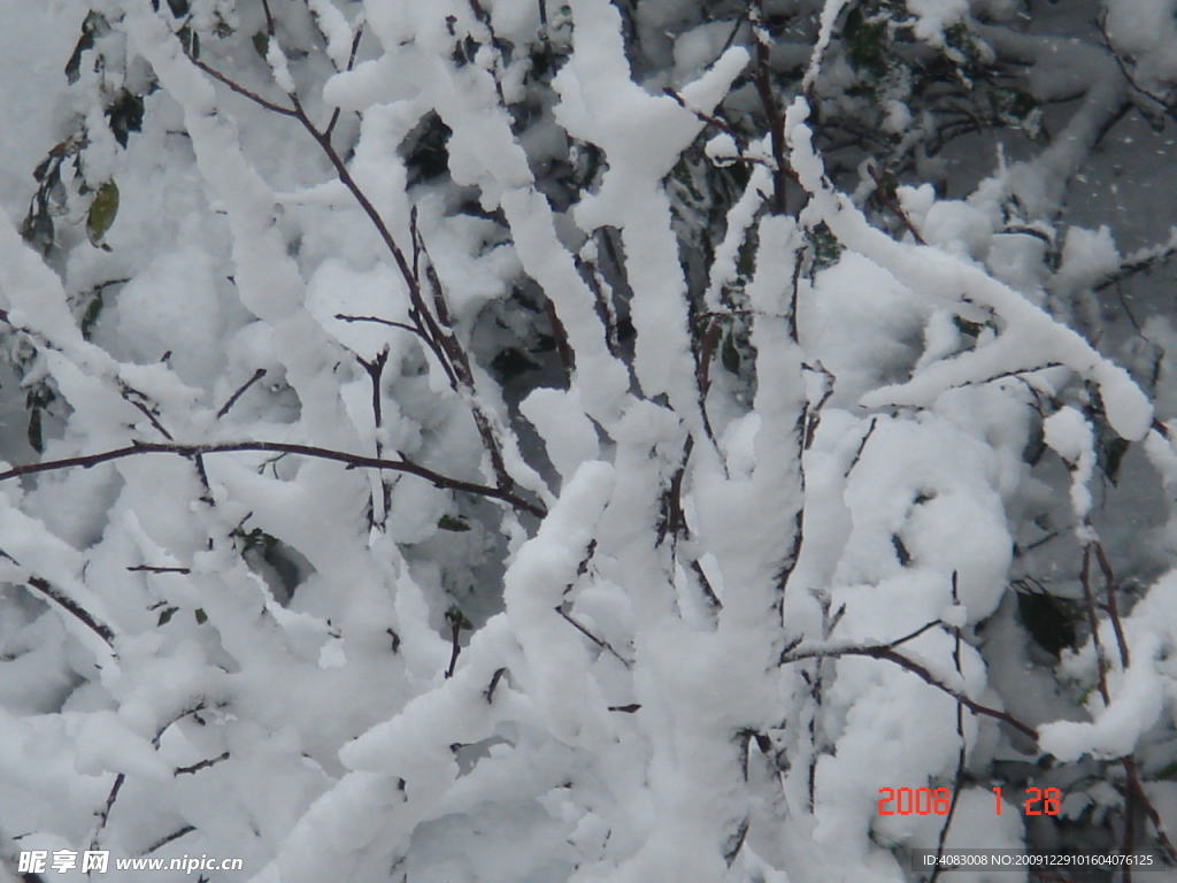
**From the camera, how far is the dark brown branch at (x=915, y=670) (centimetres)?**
98.7

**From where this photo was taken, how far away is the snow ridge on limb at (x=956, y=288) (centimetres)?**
85.2

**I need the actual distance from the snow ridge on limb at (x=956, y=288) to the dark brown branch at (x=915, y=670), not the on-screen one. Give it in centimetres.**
33.8

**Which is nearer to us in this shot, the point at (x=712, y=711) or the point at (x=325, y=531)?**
point at (x=712, y=711)

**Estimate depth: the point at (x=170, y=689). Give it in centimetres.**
112.3

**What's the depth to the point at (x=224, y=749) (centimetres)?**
120.7

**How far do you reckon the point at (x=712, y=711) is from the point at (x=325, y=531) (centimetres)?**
43.2

